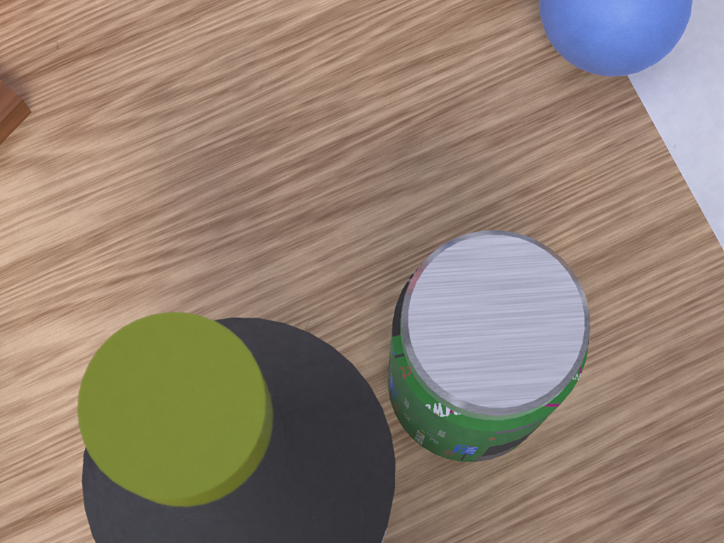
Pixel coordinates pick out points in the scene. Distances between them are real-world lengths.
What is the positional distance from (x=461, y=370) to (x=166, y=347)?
192 millimetres

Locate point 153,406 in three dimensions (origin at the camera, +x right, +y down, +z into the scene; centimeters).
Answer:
(-3.3, 2.1, 21.5)

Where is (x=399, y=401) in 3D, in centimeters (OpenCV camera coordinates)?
(1.3, 4.5, 46.8)

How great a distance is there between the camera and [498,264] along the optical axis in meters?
0.406

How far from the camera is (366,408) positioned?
0.321m

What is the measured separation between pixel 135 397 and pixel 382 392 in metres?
0.308

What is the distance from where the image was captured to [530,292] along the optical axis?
0.404m

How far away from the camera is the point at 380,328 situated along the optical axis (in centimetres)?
52.4

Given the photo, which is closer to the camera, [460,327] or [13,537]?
[460,327]

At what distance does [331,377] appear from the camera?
0.314 metres

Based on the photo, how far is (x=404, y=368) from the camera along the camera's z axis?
0.417 meters

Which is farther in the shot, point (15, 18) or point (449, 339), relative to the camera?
point (15, 18)

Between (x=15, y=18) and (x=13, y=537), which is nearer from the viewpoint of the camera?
(x=13, y=537)

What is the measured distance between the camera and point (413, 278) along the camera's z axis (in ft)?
1.333

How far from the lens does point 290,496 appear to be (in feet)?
0.917

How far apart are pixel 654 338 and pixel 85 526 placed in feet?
0.749

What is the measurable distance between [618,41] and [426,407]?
0.171 meters
